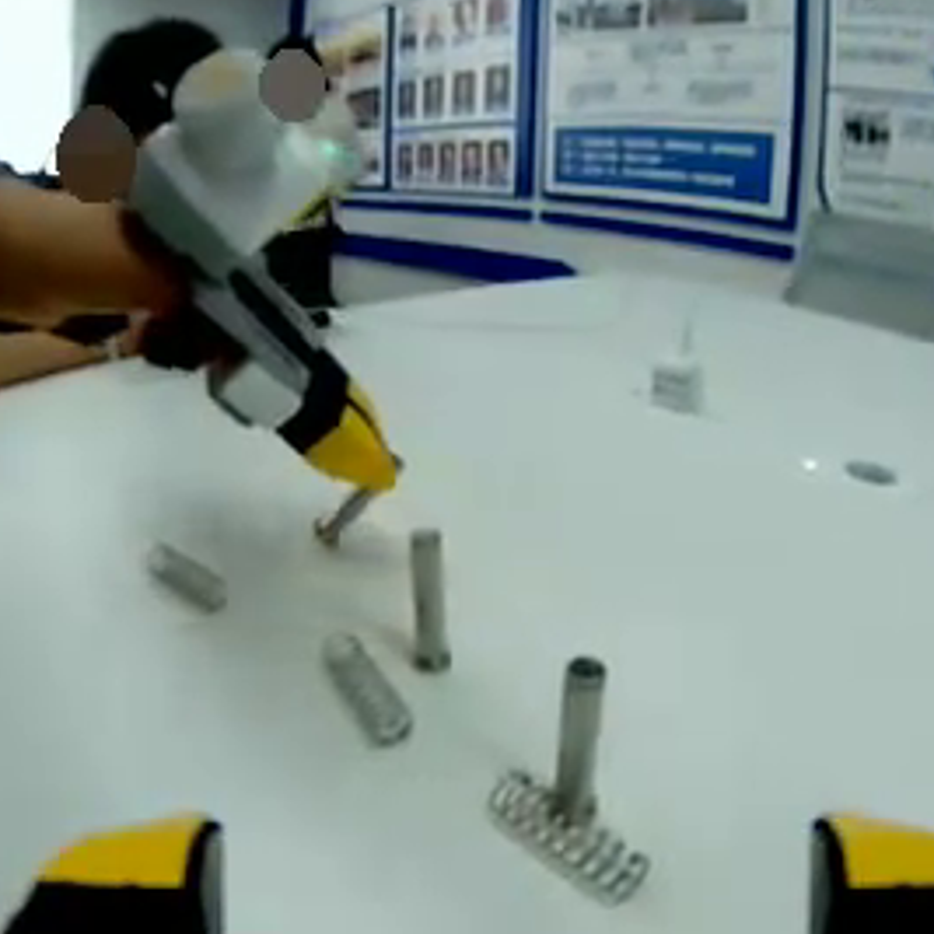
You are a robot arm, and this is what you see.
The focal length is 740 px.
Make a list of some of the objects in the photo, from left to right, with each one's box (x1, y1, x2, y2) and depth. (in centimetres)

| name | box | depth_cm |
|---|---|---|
| blue white wall poster | [315, 10, 388, 189] | 364.5 |
| metal spring | [322, 633, 413, 745] | 24.2 |
| metal cylindrical pin | [409, 528, 451, 672] | 27.5 |
| metal spring | [490, 770, 651, 906] | 19.1 |
| metal cylindrical pin | [553, 658, 605, 826] | 20.6 |
| small white bottle | [651, 315, 707, 416] | 55.0 |

